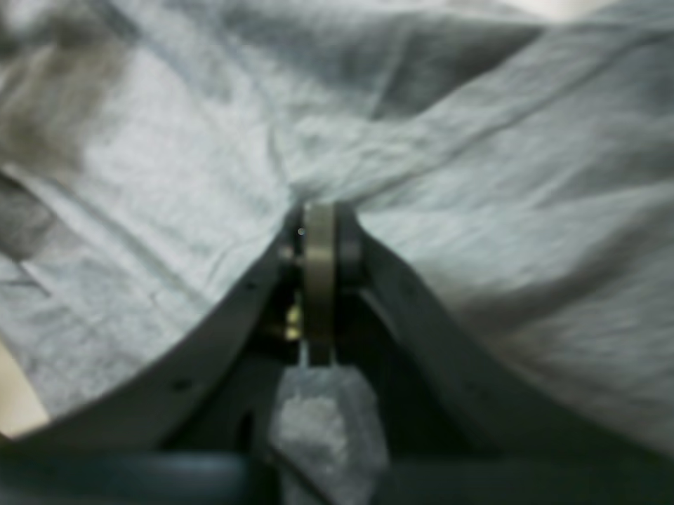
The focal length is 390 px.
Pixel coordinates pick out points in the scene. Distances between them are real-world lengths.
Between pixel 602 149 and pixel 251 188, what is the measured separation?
143mm

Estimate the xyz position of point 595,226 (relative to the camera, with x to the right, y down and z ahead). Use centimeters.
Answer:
(8.9, -0.9, 13.5)

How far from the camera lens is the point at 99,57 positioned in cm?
22.4

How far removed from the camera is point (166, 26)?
20.4cm

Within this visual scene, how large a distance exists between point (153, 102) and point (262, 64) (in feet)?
0.228

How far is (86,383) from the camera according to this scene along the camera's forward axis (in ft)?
0.687

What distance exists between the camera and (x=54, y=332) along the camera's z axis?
219mm

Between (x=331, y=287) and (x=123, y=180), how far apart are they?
176mm

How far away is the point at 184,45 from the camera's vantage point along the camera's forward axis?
20.1cm

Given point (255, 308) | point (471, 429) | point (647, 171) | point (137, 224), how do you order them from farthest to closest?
1. point (137, 224)
2. point (647, 171)
3. point (255, 308)
4. point (471, 429)

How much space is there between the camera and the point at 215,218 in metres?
0.191

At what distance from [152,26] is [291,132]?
108mm

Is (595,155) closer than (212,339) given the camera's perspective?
No

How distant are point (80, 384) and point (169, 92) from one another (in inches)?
6.67

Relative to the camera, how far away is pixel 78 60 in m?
0.229

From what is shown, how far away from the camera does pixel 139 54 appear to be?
8.40 inches

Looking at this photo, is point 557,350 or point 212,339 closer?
point 212,339

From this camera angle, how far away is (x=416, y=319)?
7.3 centimetres

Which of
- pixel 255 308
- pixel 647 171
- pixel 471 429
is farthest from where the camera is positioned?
pixel 647 171

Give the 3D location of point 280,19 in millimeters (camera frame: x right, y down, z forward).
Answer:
(-26, -108, 178)

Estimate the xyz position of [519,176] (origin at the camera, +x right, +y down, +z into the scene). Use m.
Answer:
(0.069, -0.029, 0.147)

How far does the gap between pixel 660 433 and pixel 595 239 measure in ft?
0.219

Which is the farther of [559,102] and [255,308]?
[559,102]
